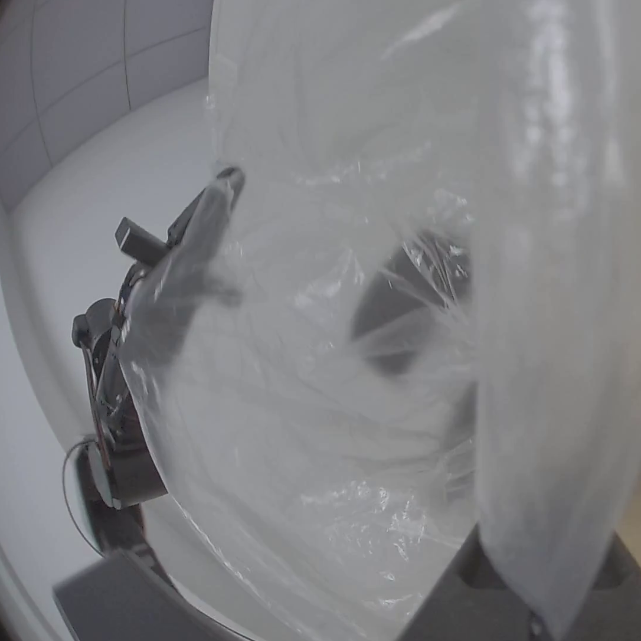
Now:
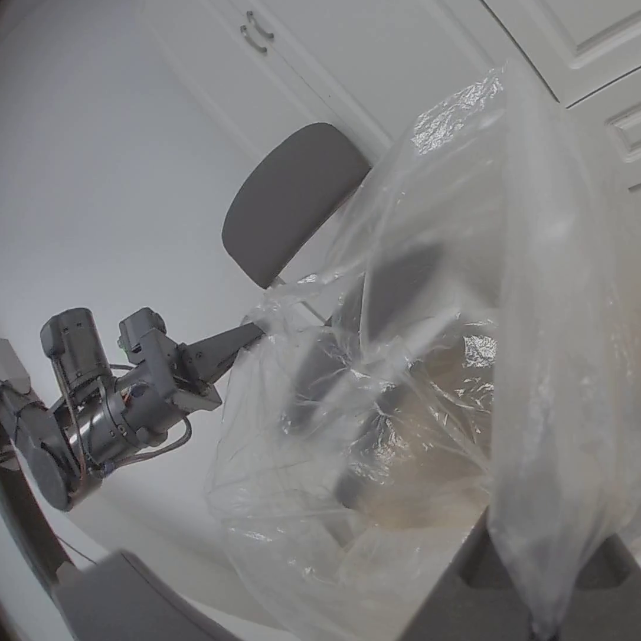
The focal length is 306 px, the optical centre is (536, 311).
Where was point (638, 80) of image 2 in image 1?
out of view
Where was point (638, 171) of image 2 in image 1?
out of view
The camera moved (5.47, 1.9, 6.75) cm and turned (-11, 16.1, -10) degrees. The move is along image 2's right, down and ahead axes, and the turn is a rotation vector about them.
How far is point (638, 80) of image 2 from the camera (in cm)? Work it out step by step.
In image 1: out of view, so can't triangulate
Estimated depth ≈ 39.0 cm
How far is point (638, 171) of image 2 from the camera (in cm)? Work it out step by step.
In image 1: out of view, so can't triangulate
Estimated depth ≈ 51.2 cm
